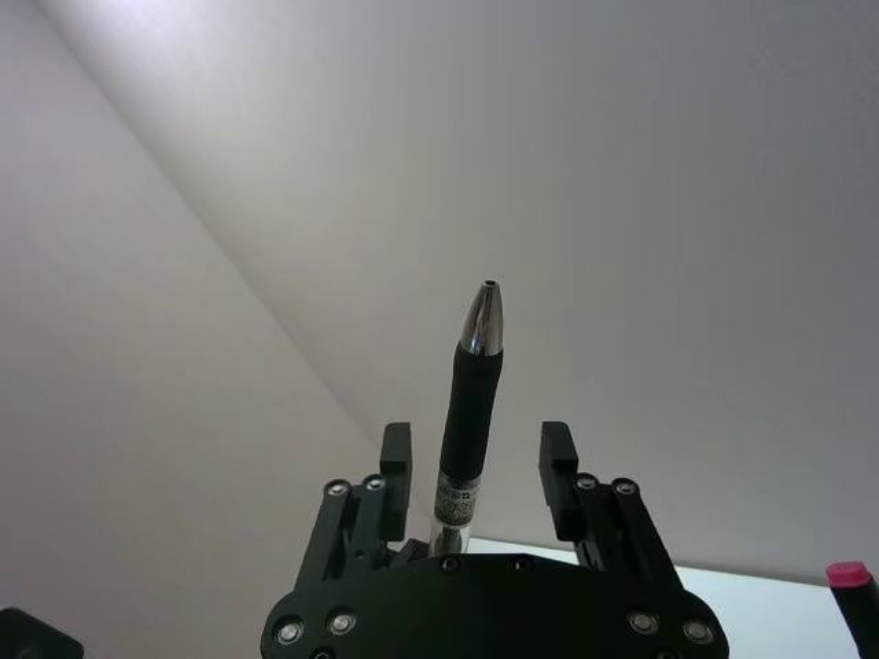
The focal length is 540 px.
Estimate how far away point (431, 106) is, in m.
0.397
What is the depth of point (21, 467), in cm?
72.5
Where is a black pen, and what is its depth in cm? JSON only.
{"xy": [481, 346], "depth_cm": 13.6}
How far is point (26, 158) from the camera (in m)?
0.809
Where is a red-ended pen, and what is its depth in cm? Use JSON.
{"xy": [853, 584], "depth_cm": 19.8}
